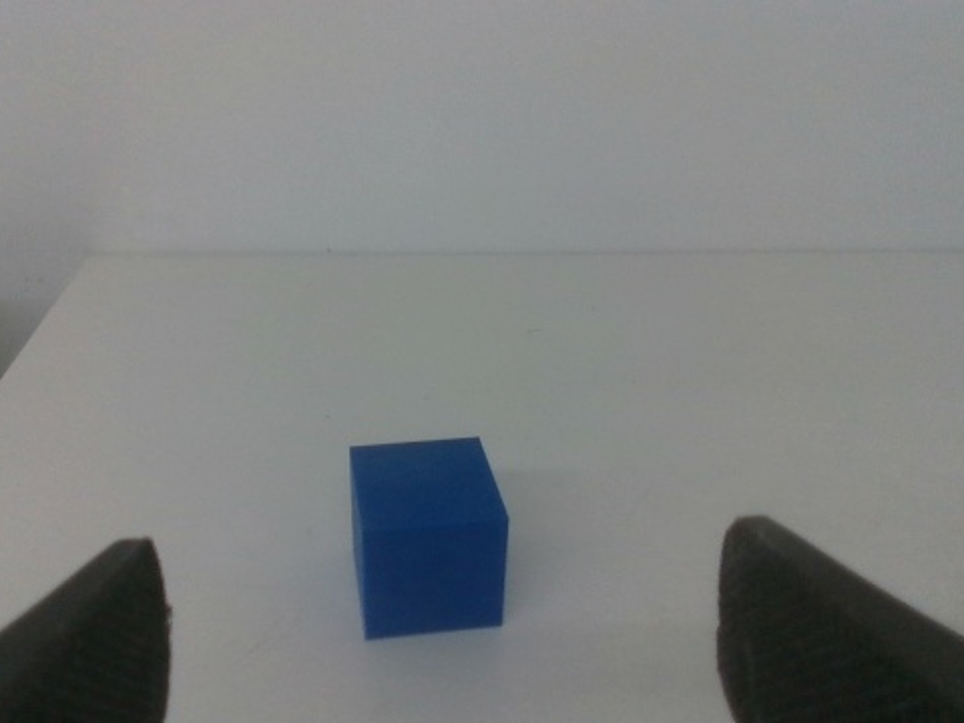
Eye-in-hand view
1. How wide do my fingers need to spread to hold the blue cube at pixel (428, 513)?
5.3 centimetres
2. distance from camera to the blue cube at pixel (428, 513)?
31.2 centimetres
